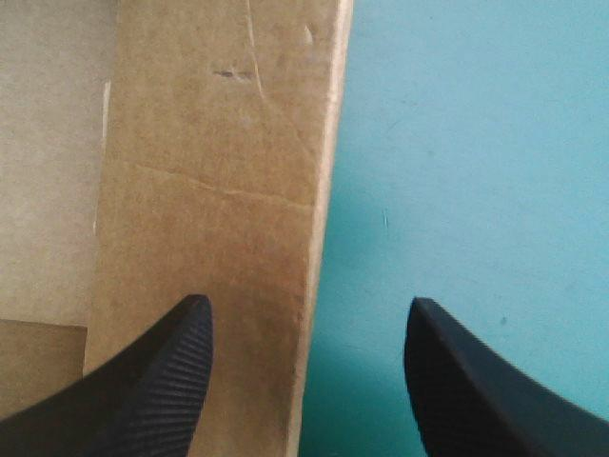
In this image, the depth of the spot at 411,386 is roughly 0.11 m.
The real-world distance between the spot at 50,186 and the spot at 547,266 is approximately 0.24 m.
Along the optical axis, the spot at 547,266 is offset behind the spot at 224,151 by 0.10 m.
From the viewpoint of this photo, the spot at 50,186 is 0.22 m away.
